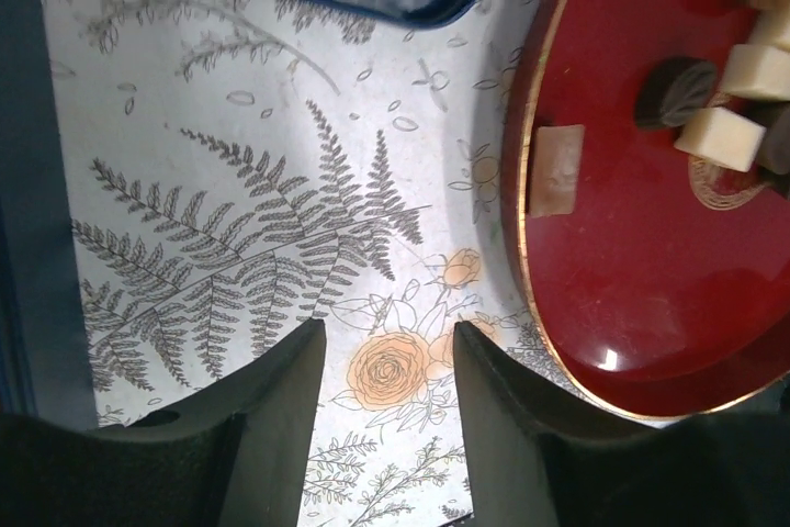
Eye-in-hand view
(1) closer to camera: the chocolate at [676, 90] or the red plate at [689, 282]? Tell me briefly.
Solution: The chocolate, by the look of it.
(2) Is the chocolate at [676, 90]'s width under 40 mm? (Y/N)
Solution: Y.
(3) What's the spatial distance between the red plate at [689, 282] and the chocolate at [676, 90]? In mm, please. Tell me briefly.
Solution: About 116 mm.
